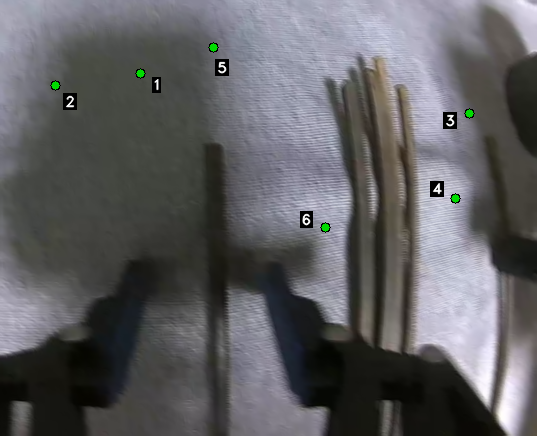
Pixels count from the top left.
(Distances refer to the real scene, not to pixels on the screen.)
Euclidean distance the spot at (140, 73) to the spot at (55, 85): 1.5 in
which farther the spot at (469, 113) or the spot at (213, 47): the spot at (469, 113)
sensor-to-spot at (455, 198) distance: 6.3 in
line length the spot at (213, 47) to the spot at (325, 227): 3.6 in
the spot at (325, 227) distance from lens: 5.5 in
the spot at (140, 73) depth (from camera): 4.8 in
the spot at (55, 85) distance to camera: 4.4 in
